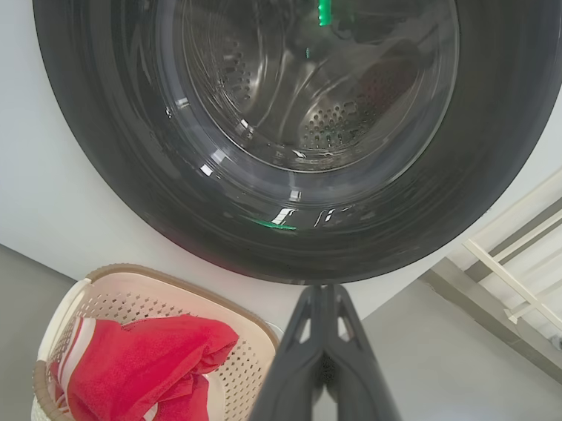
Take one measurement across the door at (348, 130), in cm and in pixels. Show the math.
Physical size ~ 48.4 cm
Opposite edges: (70, 130), (542, 130)
Size in the image = 542 - 70 = 472 px
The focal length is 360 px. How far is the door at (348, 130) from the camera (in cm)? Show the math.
Distance from the camera = focal length * physical size / size in the image = 360 * 48.4 / 472 = 36.9 cm
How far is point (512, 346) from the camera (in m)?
1.89
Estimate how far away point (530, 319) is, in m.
2.02
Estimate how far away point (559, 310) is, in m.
1.98
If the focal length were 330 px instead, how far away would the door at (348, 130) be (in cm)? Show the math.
Distance from the camera = focal length * physical size / size in the image = 330 * 48.4 / 472 = 33.8 cm
